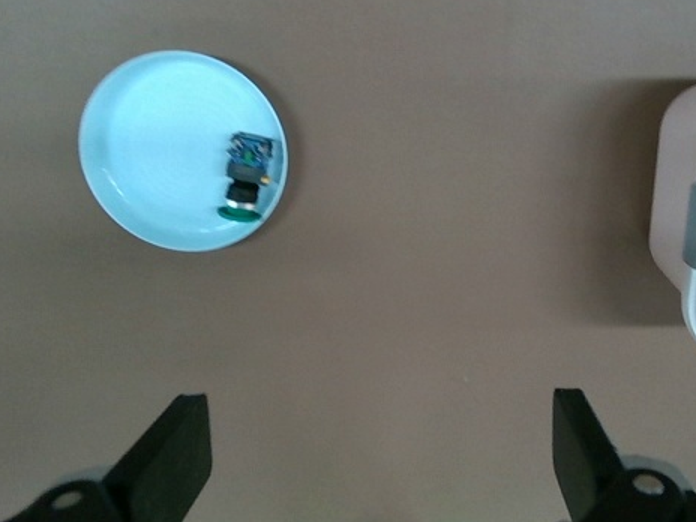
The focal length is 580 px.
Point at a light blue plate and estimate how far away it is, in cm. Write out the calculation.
Pixel: (162, 119)
Opposite edges: (87, 103), (279, 199)
Apparent size = √((279 - 87)² + (199 - 103)²) = 215 px
Actual size ≈ 18.6 cm
Depth = focal length × actual size / apparent size = 580 × 18.6 / 215 = 50.2 cm
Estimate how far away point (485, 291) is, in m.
0.588
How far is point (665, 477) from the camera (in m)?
0.105
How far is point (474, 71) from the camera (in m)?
0.536
